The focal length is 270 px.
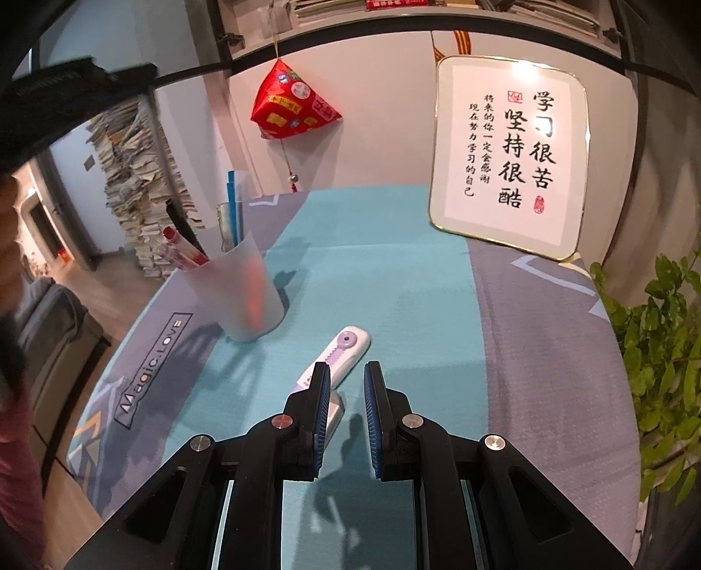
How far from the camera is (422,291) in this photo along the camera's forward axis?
25.2cm

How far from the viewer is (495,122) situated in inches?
8.93

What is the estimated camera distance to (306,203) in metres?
0.44

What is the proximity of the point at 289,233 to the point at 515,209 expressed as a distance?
300 millimetres

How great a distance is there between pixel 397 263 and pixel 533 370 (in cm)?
17.5

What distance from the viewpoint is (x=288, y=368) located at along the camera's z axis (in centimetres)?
21.8

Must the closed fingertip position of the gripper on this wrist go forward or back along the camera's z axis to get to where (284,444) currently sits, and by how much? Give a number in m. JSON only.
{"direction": "back", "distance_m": 0.061}

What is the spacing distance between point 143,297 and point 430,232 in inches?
65.97

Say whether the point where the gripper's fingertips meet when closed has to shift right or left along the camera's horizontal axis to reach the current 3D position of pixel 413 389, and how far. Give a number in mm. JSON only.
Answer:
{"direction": "right", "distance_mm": 47}

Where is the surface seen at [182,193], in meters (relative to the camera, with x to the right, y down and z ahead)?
(-0.644, -0.412, 0.848)

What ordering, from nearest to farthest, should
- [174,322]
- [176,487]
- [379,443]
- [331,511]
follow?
1. [176,487]
2. [379,443]
3. [331,511]
4. [174,322]

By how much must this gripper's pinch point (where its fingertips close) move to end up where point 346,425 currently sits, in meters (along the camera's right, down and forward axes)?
(-0.002, 0.052, 0.046)

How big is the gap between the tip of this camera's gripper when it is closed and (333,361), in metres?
0.07

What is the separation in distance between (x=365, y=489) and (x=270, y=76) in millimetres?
694

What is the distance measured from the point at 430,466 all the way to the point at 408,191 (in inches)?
16.50

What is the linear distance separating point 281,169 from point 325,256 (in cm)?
49.3

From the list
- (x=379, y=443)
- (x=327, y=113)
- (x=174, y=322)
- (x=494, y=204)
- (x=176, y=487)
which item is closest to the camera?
(x=176, y=487)

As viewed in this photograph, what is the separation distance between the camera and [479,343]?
200 mm

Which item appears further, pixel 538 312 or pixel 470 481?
pixel 538 312

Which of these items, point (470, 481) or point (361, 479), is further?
point (361, 479)

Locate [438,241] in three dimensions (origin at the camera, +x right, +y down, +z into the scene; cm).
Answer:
(10.7, -6.8, 30.1)

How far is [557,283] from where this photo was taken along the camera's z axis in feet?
0.73

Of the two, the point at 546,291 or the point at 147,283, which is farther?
the point at 147,283

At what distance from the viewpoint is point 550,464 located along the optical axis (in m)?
0.12

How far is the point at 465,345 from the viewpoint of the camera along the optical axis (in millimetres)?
202

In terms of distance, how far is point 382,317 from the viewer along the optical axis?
9.43 inches

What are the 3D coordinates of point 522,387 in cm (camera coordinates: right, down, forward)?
(13.1, 6.6, 16.5)
